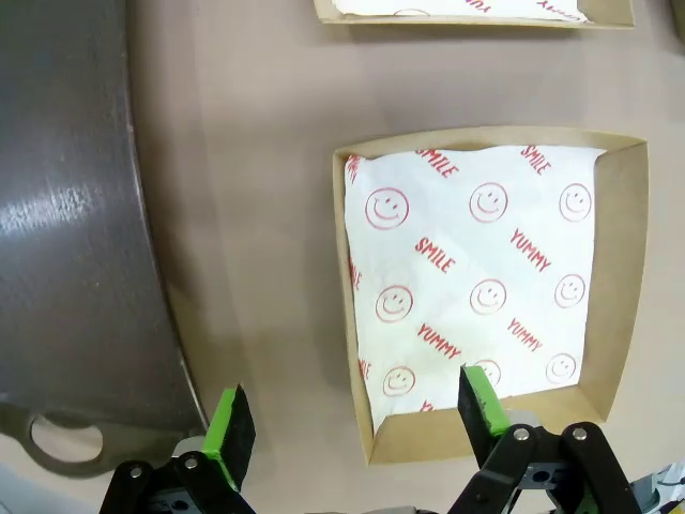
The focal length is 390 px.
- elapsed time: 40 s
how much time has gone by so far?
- 40 seconds
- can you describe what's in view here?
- A shallow cardboard box lined with white paper sits on a beige surface, and the paper has red smiley faces and words printed on it. Part of another lined box shows at the top, and a dark flat metal piece with a handle hole is on the left. Two black gripper fingers with green pads reach in from the bottom.
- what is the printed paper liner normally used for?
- It keeps food from touching the container and soaks up grease.
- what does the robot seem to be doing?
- probably getting ready to pack food
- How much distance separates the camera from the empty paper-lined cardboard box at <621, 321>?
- Approx. 5.8 in
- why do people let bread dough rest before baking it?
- Resting gives the yeast time to make gas so the dough rises and the bread turns out lighter.
